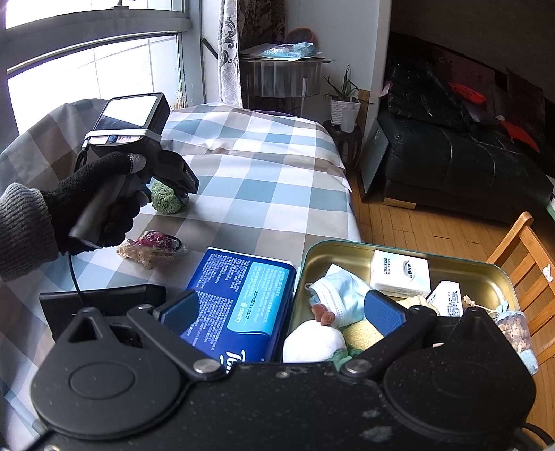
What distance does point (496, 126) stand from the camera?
1088 millimetres

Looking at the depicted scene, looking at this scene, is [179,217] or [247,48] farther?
[247,48]

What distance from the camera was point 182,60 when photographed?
1.11 m

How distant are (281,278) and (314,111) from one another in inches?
43.29

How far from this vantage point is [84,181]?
0.17m

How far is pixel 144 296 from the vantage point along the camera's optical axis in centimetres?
24.2

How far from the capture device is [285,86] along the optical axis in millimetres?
846

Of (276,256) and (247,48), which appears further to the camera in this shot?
(247,48)

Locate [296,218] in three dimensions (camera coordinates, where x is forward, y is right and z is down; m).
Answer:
(0.397, 0.018, -0.017)

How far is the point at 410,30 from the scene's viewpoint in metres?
1.46

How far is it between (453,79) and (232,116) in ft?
6.28

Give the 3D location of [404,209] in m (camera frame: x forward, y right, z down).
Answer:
(1.080, 0.541, -0.090)

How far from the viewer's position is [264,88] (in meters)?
0.86

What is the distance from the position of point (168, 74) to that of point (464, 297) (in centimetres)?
294.4

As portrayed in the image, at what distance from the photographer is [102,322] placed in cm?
6.7

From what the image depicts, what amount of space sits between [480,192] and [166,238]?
1175mm

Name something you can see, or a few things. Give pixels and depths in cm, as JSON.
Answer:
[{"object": "white plush toy", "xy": [314, 342], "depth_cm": 18.6}, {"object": "face mask", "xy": [342, 291], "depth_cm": 24.0}, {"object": "yellow sponge", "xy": [363, 335], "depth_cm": 21.3}, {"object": "scrubber", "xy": [167, 198], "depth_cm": 37.2}, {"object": "blue tissue package", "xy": [243, 302], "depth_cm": 21.7}, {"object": "white tissue pack", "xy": [399, 274], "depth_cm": 28.1}]

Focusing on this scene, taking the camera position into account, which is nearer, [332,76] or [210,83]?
[332,76]
